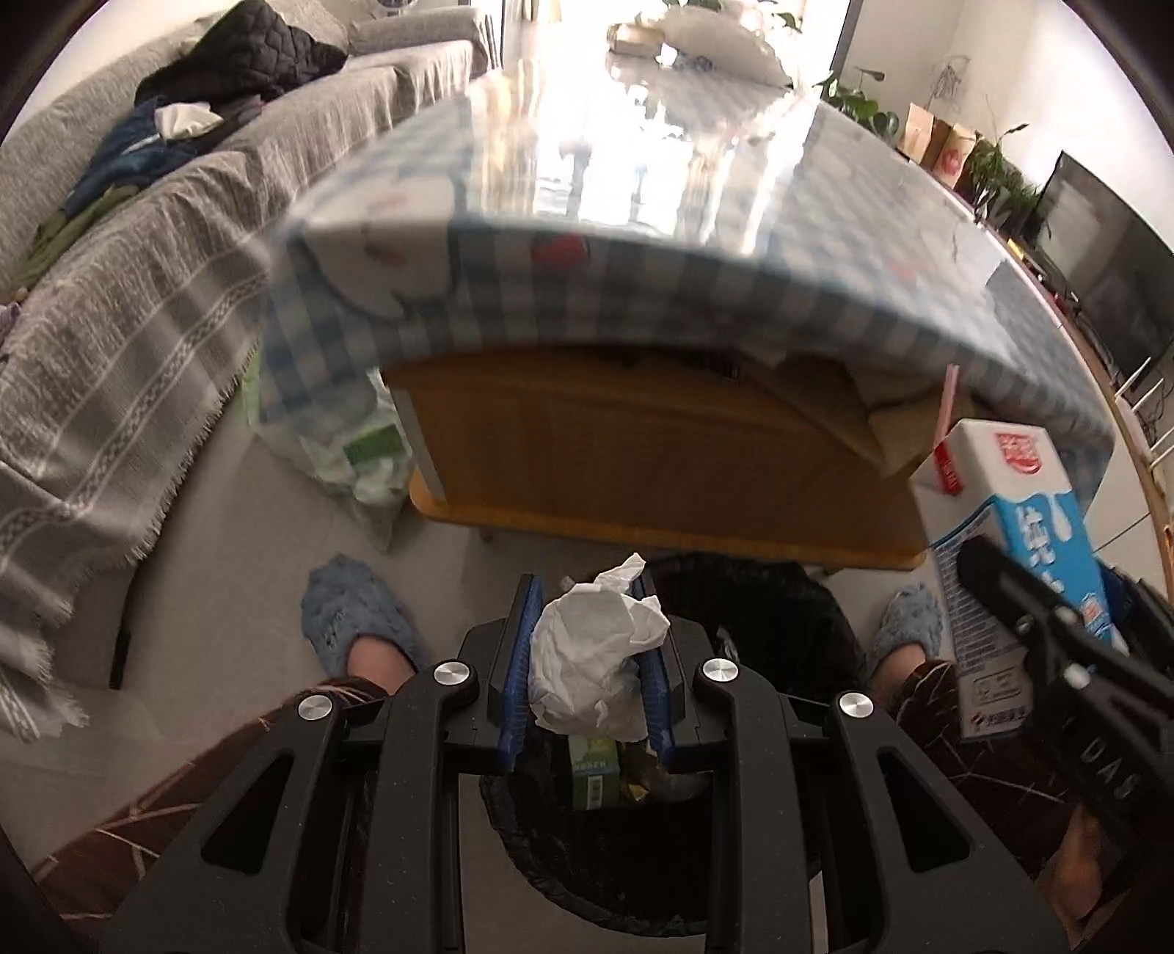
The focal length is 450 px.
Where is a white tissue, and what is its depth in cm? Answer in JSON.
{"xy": [585, 687], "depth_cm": 9.0}
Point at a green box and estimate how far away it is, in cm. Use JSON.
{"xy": [593, 756], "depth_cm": 37.6}
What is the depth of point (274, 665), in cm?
46.0
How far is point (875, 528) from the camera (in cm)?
38.0
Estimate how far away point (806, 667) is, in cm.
31.6
